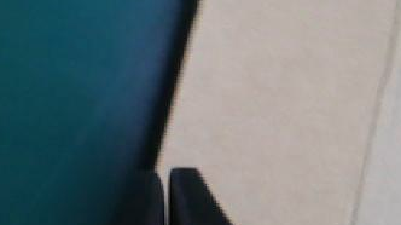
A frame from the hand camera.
sideways offset of the box @ 382,101 from fingertips = Right: 0.102 metres
the box @ 382,101 along-axis offset from the jaw tips = 0.149 metres
